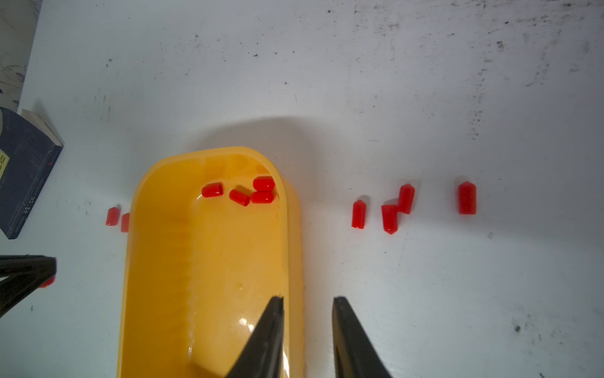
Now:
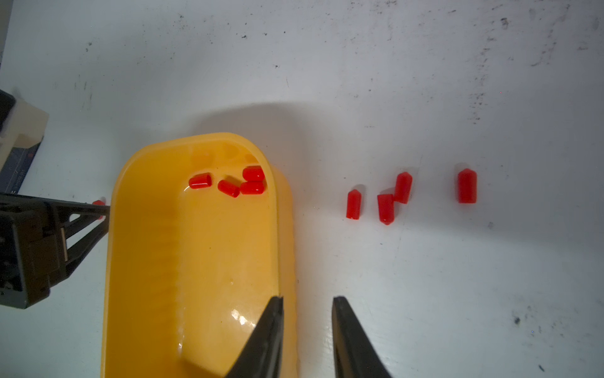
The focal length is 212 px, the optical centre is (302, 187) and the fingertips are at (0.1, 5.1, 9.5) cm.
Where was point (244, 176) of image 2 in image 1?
[255, 186]
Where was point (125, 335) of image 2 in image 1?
[140, 337]
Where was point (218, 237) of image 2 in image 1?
[228, 243]
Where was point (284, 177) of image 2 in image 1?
[293, 187]
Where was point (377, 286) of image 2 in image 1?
[381, 293]
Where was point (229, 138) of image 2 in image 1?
[242, 151]
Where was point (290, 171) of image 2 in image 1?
[298, 182]
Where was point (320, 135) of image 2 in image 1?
[327, 148]
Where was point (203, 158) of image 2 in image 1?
[216, 169]
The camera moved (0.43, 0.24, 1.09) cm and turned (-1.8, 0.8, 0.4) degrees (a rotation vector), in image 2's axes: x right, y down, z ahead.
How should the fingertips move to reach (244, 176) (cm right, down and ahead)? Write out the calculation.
Match in image 1: (255, 186)
Lens distortion: small
Without the rotation = (255, 186) rotated by (1.8, -0.8, -0.4) degrees = (252, 180)
Disparity in x = 252 - 244 = 8 px, too small to triangulate
Estimated depth ≈ 21.7 cm
Right of the camera = (x - centre x) · depth / focal length = (244 - 302) · 21.7 / 212 = -5.9 cm
Down from the camera = (y - centre y) · depth / focal length = (176 - 187) · 21.7 / 212 = -1.1 cm
From the fingertips = (right, down, depth) - fingertips = (-5.9, -1.1, 21.7) - (0.1, 5.1, 9.5) = (-6.0, -6.2, 12.2) cm
Between the fingers? no
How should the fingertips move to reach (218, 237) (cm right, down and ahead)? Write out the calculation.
Match in image 1: (228, 243)
Lens distortion: small
Without the rotation = (228, 243) rotated by (1.8, -0.8, -0.4) degrees = (226, 237)
Disparity in x = 226 - 218 = 8 px, too small to triangulate
Estimated depth ≈ 22.6 cm
Right of the camera ≈ -9.0 cm
Down from the camera ≈ 4.9 cm
From the fingertips = (right, down, depth) - fingertips = (-9.0, 4.9, 22.6) - (0.1, 5.1, 9.5) = (-9.1, -0.2, 13.1) cm
Between the fingers? no
